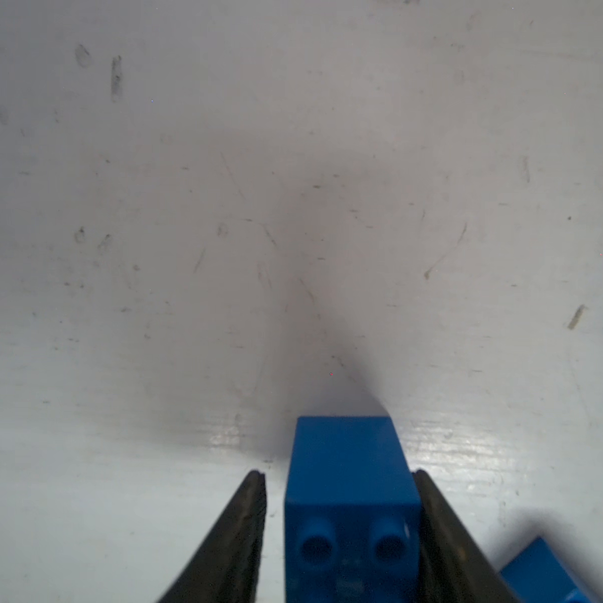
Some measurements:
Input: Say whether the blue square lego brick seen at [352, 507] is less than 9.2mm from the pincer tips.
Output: No
